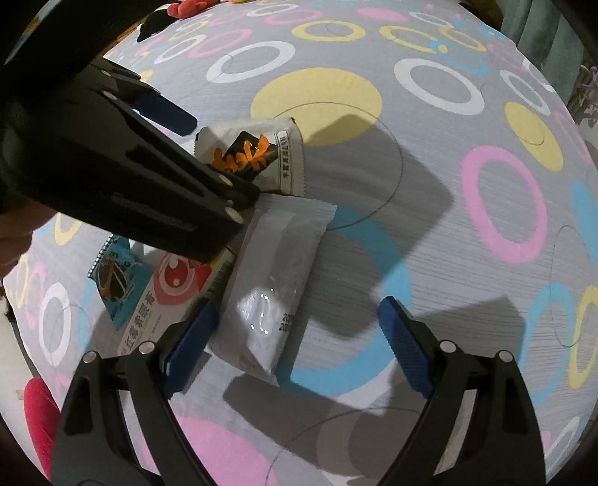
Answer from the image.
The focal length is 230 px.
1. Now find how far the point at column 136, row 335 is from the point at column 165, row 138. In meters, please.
0.107
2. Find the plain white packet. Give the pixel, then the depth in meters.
column 277, row 277, 0.113m
